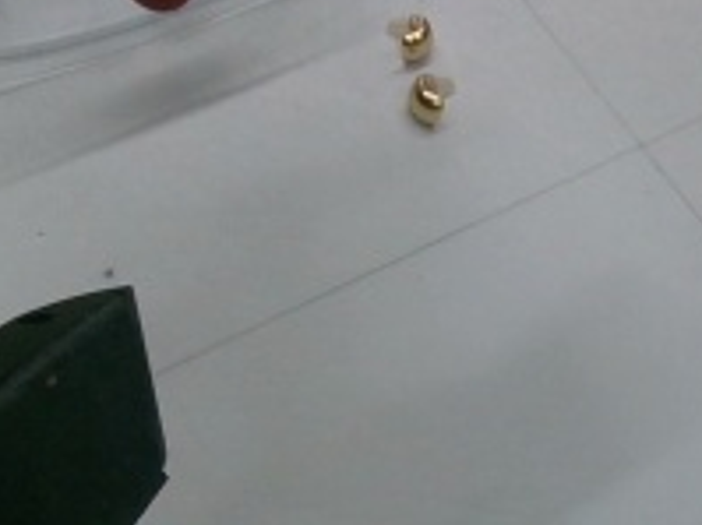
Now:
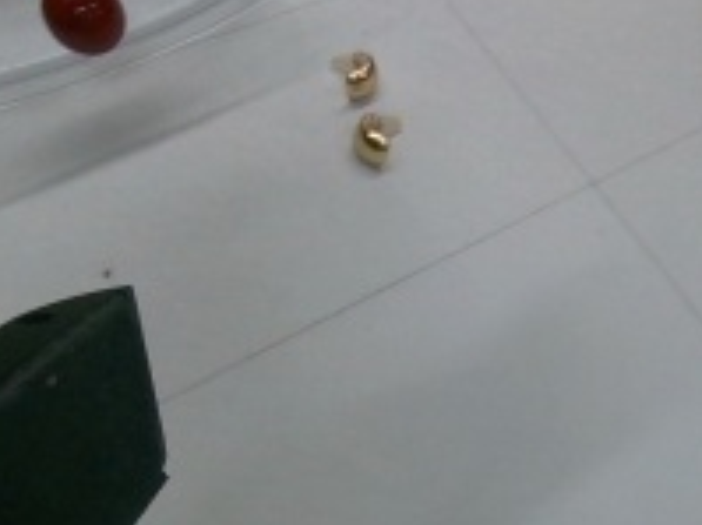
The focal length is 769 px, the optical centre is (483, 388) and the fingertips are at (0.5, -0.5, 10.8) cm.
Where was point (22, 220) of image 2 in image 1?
[94, 170]
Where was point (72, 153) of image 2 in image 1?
[141, 109]
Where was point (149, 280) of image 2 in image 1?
[209, 228]
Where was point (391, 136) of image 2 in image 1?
[444, 96]
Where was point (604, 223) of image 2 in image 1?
[652, 184]
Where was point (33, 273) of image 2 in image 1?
[103, 219]
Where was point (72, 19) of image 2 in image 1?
out of view
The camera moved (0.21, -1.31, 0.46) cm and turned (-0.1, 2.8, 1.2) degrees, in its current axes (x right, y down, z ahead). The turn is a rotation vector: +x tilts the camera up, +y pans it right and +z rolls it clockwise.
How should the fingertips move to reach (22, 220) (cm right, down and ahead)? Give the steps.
In image 1: (94, 170)
Lens distortion: small
With the camera's turn undone = (94, 170) rotated by (0.1, -2.8, -1.2) degrees = (41, 172)
Shift in y = 172 − 220 = -48 px
Pixels from centre = 172 − 388 = -216 px
Depth = (focal length × move down − pixels from centre × move ahead) ÷ shift = (769 × (-1.31) − (-216) × 0.46) ÷ (-48) = (-1007.39 − (-99.36)) ÷ (-48) = -908.03 ÷ (-48) = 18.9 cm
Right of the camera = (x − centre x) × depth ÷ focal length = (22 − 483) × 18.9 ÷ 769 = -11.3 cm
Down from the camera = (y − centre y) × depth ÷ focal length = (220 − 388) × 18.9 ÷ 769 = -4.1 cm
From the fingertips = (right, down, depth) − fingertips = (-11.3, -4.1, 18.9) − (0.5, -0.5, 10.8) = (-11.8, -3.6, 8.1) cm
Between the fingers? no
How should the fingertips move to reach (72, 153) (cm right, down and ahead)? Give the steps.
In image 1: (141, 109)
Lens distortion: small
With the camera's turn undone = (141, 109) rotated by (0.1, -2.8, -1.2) degrees = (89, 109)
Shift in y = 109 − 153 = -44 px
Pixels from centre = 109 − 388 = -279 px
Depth = (focal length × move down − pixels from centre × move ahead) ÷ shift = (769 × (-1.31) − (-279) × 0.46) ÷ (-44) = (-1007.39 − (-128.34)) ÷ (-44) = -879.05 ÷ (-44) = 20.0 cm
Right of the camera = (x − centre x) × depth ÷ focal length = (72 − 483) × 20.0 ÷ 769 = -10.7 cm
Down from the camera = (y − centre y) × depth ÷ focal length = (153 − 388) × 20.0 ÷ 769 = -6.1 cm
From the fingertips = (right, down, depth) − fingertips = (-10.7, -6.1, 20.0) − (0.5, -0.5, 10.8) = (-11.2, -5.6, 9.2) cm
Between the fingers? no
